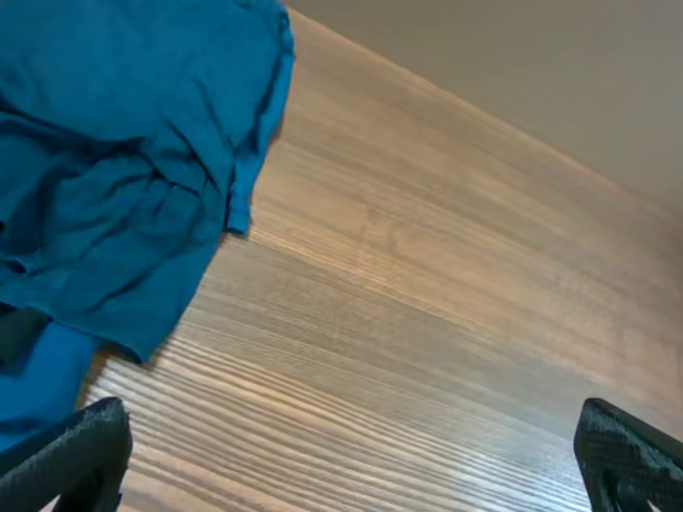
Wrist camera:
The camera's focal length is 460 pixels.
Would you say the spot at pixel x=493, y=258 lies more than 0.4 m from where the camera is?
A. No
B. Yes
B.
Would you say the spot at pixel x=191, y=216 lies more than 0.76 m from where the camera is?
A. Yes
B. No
B.
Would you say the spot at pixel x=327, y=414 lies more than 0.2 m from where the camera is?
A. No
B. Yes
B.
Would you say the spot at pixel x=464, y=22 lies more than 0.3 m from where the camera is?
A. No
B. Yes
B.
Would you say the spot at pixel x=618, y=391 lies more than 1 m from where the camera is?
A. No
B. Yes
A.
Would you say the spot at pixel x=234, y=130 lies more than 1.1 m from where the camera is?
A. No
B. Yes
A.
